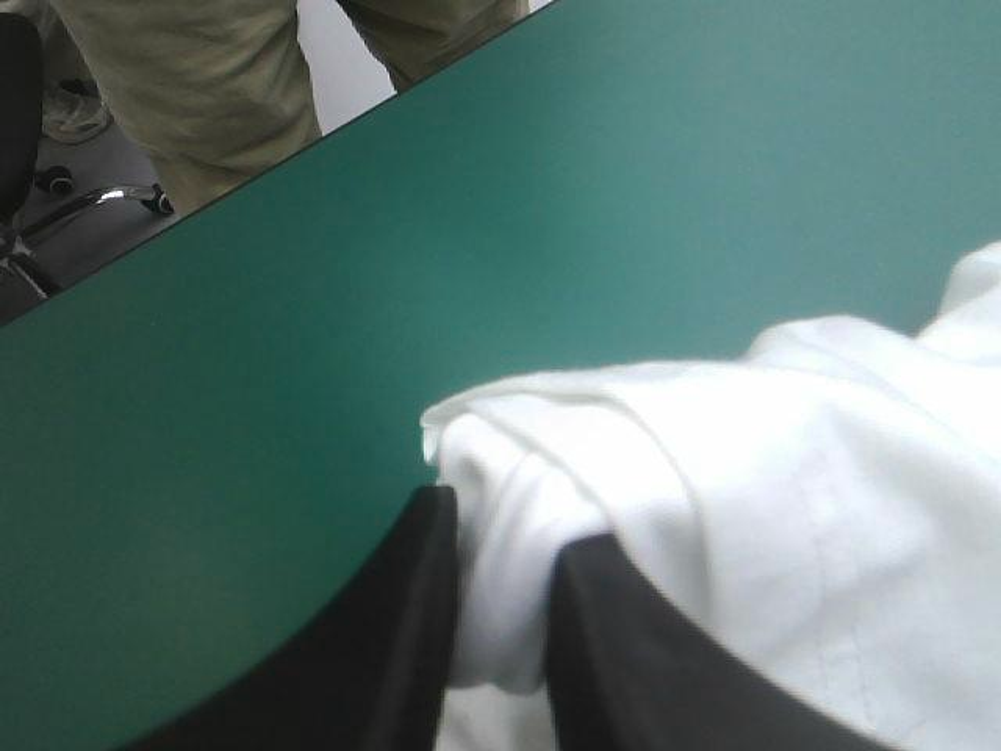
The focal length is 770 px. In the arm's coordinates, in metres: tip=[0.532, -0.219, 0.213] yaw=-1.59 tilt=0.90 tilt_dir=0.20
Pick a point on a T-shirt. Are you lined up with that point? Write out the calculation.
T-shirt: pixel (657, 468)
Going straight down, the gripper lands at: (504, 539)
Offset right in the picture: about 0.026 m
Offset up in the picture: about 0.004 m
Picture right, in the arm's axes = (cos(yaw), sin(yaw)) = (cos(-1.59), sin(-1.59)) = (-0.019, -1.000)
Picture up, in the arm's axes = (-sin(yaw), cos(yaw)) = (1.000, -0.019)
Move = offset right * picture right + offset up * picture up = 0.026 * (-0.019, -1.000) + 0.004 * (1.000, -0.019) = (0.004, -0.026) m
Goal = tip + move = (0.532, -0.219) + (0.004, -0.026) = (0.536, -0.245) m
Distance to move = sqrt(0.004^2 + (-0.026)^2) = 0.026 m
Lined up (within 0.02 m)? 0.026 >= 0.02, so no
